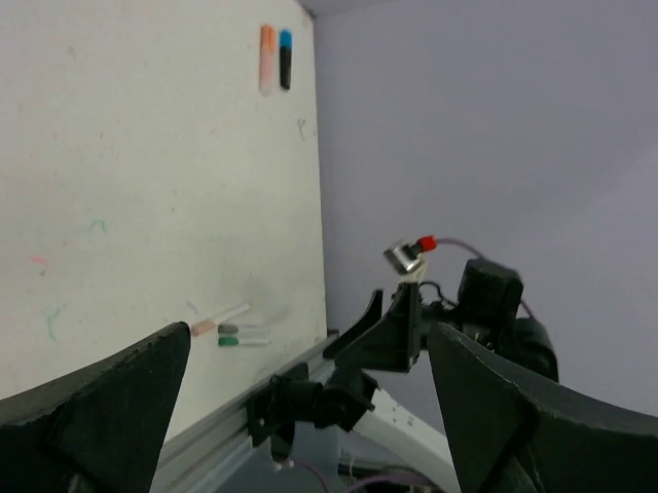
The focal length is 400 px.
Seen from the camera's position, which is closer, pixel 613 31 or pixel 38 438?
pixel 38 438

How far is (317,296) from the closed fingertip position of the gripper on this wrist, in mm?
692

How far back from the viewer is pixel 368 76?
2.919 ft

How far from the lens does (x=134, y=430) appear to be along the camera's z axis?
0.104m

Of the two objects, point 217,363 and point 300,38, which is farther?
point 300,38

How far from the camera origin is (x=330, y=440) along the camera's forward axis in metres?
0.847

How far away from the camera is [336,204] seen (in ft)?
3.035

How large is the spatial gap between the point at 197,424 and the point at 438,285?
528mm

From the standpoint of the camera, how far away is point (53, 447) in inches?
2.87

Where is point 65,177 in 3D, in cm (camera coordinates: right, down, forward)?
(-22.5, -6.0, 33.0)

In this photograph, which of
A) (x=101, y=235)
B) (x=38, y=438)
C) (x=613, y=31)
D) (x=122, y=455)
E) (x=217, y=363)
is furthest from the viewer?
(x=613, y=31)

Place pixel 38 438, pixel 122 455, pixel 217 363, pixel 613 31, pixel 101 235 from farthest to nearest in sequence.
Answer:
pixel 613 31
pixel 217 363
pixel 101 235
pixel 122 455
pixel 38 438

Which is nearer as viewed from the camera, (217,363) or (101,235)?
(101,235)

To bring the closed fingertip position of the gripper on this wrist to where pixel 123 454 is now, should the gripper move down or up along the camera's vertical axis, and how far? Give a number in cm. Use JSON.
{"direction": "down", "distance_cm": 2.6}

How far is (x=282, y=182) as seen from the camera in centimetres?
71.4

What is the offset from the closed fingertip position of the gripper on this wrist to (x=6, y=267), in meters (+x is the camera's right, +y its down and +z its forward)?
(-0.228, -0.012, 0.137)

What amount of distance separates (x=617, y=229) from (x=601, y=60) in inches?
12.57

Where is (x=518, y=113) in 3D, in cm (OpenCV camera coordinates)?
(36.6, -27.2, 79.5)

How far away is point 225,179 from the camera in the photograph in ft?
1.802

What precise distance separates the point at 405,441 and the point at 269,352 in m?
0.242

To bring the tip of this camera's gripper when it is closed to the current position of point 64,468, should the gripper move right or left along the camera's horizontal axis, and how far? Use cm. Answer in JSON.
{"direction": "left", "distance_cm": 4.4}

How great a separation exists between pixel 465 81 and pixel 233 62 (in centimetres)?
48.9

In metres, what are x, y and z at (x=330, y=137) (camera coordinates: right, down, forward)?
(-0.011, -0.259, 0.923)

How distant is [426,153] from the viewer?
2.813 ft

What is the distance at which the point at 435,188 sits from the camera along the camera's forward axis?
854mm

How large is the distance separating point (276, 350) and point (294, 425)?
14.0cm

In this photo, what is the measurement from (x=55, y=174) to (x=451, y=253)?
0.713m
